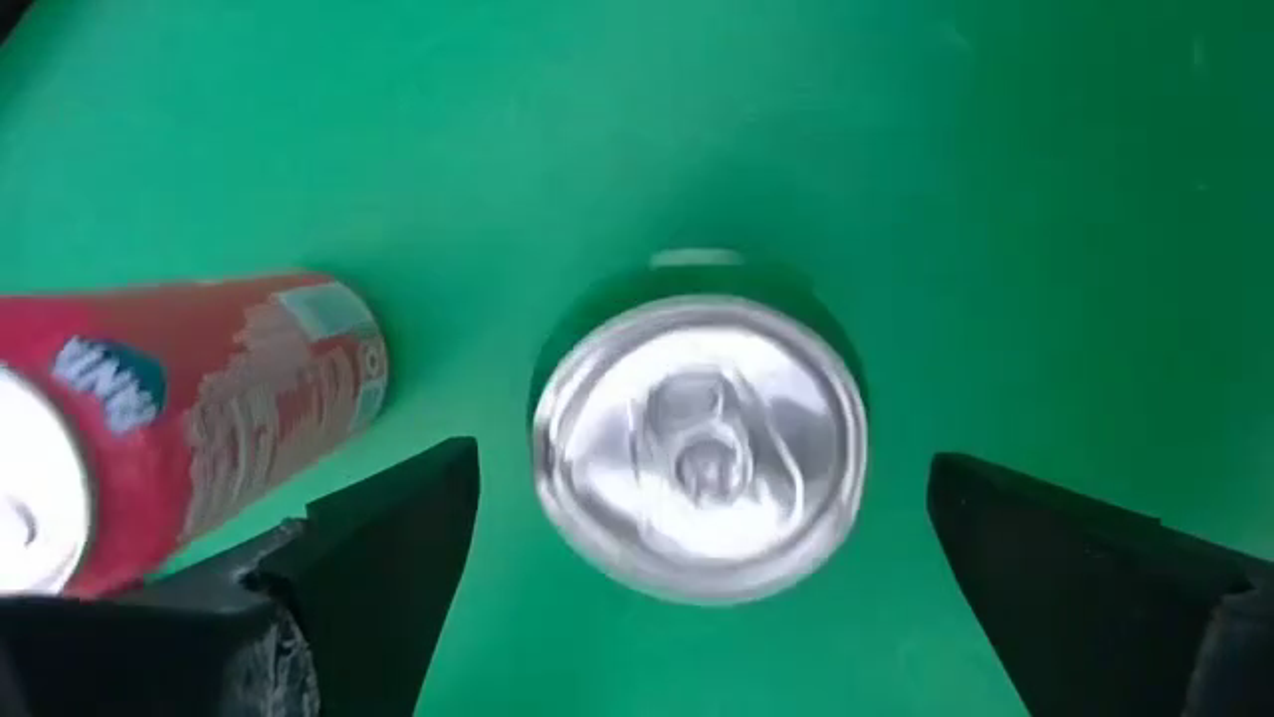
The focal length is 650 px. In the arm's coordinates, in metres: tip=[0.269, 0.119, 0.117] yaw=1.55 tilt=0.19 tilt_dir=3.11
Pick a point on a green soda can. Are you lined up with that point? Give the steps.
Green soda can: at (697, 449)
Where the gripper would land: (701, 477)
Gap right in the picture ≈ -0.001 m
Gap up in the picture ≈ 0.008 m
Picture right, in the arm's axes = (cos(yaw), sin(yaw)) = (cos(1.55), sin(1.55)) = (0.021, 1.000)
Picture up, in the arm's axes = (-sin(yaw), cos(yaw)) = (-1.000, 0.021)
Move = gap right * picture right + gap up * picture up = -0.001 * (0.021, 1.000) + 0.008 * (-1.000, 0.021) = (-0.008, -0.001) m
New position = tip + move = (0.269, 0.119) + (-0.008, -0.001) = (0.261, 0.118) m
Length of the move = sqrt((-0.008)^2 + (-0.001)^2) = 0.008 m
Lined up (within 0.02 m)? 0.008 < 0.02, so yes
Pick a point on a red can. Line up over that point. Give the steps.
Red can: at (182, 427)
Where the gripper would land: (701, 477)
Gap right in the picture ≈ -0.102 m
Gap up in the picture ≈ 0.004 m
Picture right, in the arm's axes = (cos(yaw), sin(yaw)) = (cos(1.55), sin(1.55)) = (0.021, 1.000)
Picture up, in the arm's axes = (-sin(yaw), cos(yaw)) = (-1.000, 0.021)
Move = gap right * picture right + gap up * picture up = -0.102 * (0.021, 1.000) + 0.004 * (-1.000, 0.021) = (-0.006, -0.102) m
New position = tip + move = (0.269, 0.119) + (-0.006, -0.102) = (0.263, 0.017) m
Length of the move = sqrt((-0.006)^2 + (-0.102)^2) = 0.102 m
Lined up before moving (within 0.02 m)? 0.102 >= 0.02, so no
